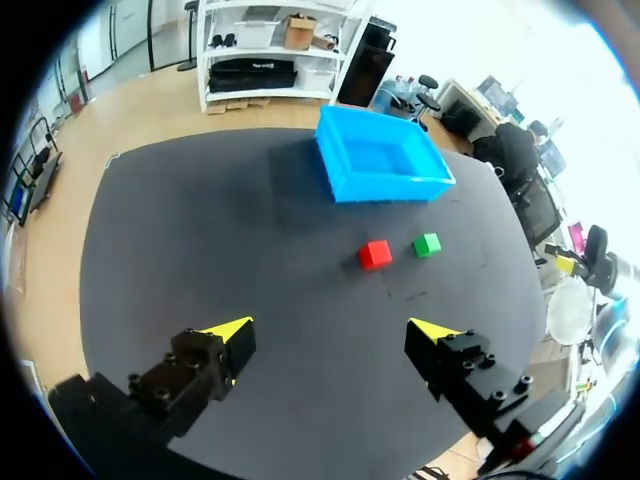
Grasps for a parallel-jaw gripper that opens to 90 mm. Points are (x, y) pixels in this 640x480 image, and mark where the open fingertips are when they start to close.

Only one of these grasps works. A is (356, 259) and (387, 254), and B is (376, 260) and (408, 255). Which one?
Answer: A

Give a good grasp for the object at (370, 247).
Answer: [[360, 236], [382, 279]]

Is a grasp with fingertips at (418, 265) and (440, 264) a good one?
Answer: No

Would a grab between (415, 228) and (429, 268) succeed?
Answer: Yes

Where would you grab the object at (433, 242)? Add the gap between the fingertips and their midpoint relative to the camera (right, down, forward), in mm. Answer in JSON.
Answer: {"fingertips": [[419, 234], [428, 262]], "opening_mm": 49, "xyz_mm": [156, 5, 323]}

